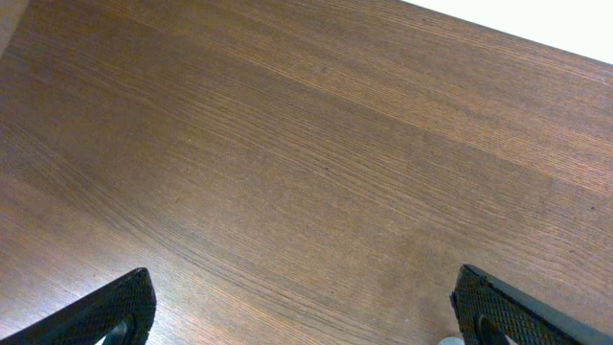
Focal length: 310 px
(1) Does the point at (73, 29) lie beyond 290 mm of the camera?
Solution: Yep
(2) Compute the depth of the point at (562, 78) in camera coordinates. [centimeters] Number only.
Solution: 36.5
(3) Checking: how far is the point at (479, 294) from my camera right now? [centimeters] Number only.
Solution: 8.3
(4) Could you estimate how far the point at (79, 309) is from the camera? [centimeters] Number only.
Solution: 6.8
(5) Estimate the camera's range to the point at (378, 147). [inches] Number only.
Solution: 15.1
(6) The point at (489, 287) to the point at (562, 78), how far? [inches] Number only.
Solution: 16.1
